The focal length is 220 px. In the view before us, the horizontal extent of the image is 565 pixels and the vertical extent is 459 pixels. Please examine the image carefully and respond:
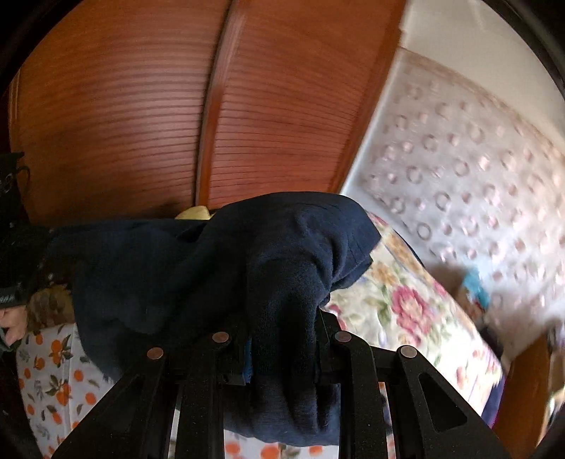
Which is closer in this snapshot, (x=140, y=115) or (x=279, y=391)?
(x=279, y=391)

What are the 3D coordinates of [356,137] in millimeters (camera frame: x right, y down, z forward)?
(415, -578, 1069)

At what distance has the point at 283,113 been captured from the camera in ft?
2.373

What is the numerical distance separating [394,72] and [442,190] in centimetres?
114.0

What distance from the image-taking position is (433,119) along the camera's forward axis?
1250mm

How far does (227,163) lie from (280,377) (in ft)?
2.556

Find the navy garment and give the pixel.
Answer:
[176,267]

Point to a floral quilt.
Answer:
(405,299)

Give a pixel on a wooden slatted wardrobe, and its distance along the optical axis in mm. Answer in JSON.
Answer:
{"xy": [141, 124], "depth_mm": 480}

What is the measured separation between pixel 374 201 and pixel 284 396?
6.817ft

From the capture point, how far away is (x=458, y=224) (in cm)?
131.8

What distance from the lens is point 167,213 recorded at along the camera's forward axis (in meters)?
0.746

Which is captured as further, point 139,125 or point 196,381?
point 139,125

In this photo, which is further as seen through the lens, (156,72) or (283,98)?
(283,98)

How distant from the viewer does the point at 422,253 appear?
161.6 centimetres

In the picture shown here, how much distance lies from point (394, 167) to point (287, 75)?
1423 mm

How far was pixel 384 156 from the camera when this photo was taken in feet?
5.610

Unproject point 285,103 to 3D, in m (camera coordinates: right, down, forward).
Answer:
(0.015, -0.508, 0.696)

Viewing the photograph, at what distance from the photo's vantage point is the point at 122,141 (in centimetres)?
47.5

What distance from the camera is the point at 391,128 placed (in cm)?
156.6
